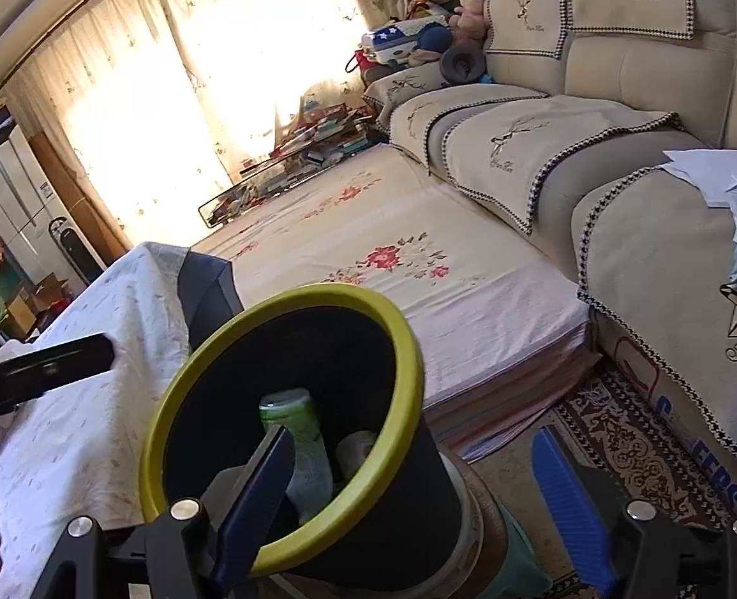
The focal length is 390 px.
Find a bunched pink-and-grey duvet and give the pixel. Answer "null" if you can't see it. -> null
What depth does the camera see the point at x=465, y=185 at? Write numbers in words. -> One hundred eighteen centimetres.
